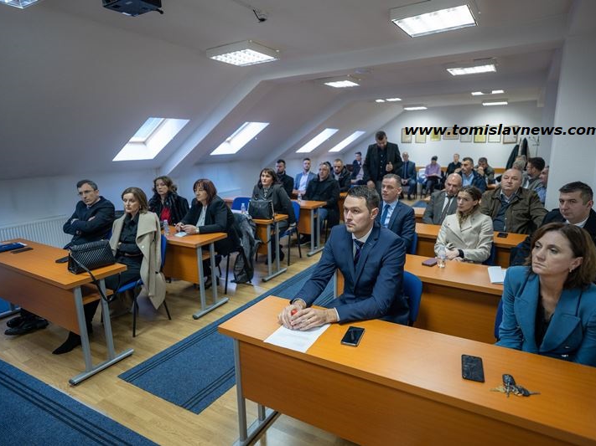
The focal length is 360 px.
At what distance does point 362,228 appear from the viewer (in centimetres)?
203

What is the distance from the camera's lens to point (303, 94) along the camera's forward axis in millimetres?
6839

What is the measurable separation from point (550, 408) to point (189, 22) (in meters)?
3.74

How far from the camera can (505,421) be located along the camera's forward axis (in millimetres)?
1213

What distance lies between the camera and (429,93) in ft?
23.1

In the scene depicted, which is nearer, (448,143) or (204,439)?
(204,439)

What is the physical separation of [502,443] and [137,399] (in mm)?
2202

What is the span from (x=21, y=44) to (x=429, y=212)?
13.9 ft

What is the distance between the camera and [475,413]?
1280mm

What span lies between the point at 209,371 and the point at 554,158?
377cm

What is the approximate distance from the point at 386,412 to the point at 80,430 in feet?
6.19

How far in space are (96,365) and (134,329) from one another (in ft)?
1.52

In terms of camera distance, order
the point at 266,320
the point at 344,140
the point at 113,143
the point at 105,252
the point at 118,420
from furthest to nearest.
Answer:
1. the point at 344,140
2. the point at 113,143
3. the point at 105,252
4. the point at 118,420
5. the point at 266,320

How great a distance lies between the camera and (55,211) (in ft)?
16.9

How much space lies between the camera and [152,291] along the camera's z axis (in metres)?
3.31

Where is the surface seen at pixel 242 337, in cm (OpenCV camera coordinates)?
(-27, 56, 175)

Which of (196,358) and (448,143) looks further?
(448,143)

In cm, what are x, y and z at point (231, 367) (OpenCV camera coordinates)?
(-51, 112, 277)

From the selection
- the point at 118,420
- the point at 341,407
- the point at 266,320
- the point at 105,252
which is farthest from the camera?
the point at 105,252

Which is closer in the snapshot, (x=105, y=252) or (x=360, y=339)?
(x=360, y=339)

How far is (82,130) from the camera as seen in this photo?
4469mm

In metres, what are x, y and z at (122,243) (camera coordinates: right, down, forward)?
(-1.64, 0.20, 3.37)

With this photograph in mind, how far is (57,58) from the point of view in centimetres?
330
